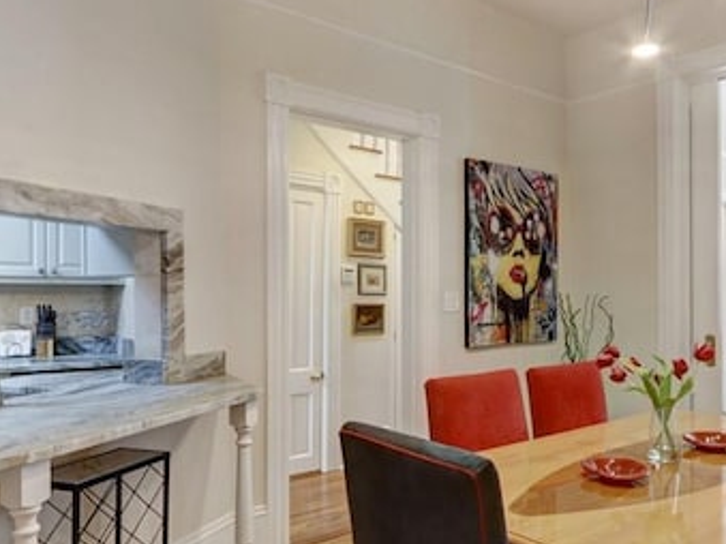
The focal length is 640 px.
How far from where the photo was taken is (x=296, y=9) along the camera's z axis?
129 inches

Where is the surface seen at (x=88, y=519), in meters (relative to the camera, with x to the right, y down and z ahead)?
(-0.91, 0.84, 2.28)

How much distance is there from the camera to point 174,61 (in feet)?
9.09

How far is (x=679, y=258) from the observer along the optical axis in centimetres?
381

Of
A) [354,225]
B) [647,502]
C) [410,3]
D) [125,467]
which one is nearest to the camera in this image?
[647,502]

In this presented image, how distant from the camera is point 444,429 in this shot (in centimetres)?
228

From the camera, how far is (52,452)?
1686 millimetres

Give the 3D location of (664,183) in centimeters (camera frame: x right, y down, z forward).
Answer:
(190, -56, 383)

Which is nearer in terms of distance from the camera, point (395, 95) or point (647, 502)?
point (647, 502)

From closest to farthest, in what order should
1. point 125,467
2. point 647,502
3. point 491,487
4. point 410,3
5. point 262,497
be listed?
point 491,487 → point 647,502 → point 125,467 → point 262,497 → point 410,3

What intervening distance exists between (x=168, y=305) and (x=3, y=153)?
808 millimetres

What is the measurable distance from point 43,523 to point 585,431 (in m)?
1.88

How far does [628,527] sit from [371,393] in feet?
11.3

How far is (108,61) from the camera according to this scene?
2.48 metres

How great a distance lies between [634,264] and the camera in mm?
4041

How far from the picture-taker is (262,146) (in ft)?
10.3

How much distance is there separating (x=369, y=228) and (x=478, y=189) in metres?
1.11

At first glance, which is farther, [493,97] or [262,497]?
[493,97]

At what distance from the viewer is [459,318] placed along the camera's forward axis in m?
3.88

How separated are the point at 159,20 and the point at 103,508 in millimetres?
1864

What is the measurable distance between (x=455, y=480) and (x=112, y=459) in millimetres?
1465

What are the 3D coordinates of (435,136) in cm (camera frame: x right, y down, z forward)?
(45, -80, 378)

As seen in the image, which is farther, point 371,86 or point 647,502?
point 371,86
